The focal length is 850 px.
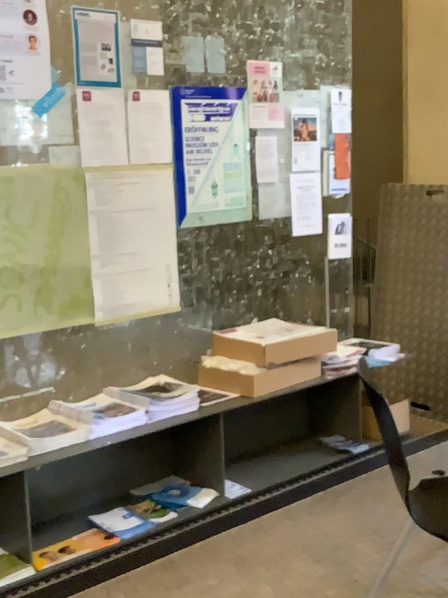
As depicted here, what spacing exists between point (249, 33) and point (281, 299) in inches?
49.6

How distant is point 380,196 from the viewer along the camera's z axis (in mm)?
4762

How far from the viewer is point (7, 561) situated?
9.78 ft

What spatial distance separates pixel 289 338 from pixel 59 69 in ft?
4.85

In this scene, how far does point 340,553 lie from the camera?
3.02m

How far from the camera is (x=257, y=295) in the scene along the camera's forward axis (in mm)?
4014

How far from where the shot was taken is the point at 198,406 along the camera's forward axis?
338cm

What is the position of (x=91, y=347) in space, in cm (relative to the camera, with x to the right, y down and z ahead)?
(-53, 19, 345)

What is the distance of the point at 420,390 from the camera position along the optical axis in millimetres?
4428

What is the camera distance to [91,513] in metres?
3.35

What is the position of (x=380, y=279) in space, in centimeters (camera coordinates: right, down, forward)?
(89, -11, 479)

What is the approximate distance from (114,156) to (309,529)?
1.63 meters

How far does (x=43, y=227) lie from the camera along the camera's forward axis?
3.23 m

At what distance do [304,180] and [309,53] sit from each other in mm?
606

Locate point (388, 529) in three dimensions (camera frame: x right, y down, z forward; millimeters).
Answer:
(620, 869, 3198)

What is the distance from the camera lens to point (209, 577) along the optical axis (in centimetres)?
290
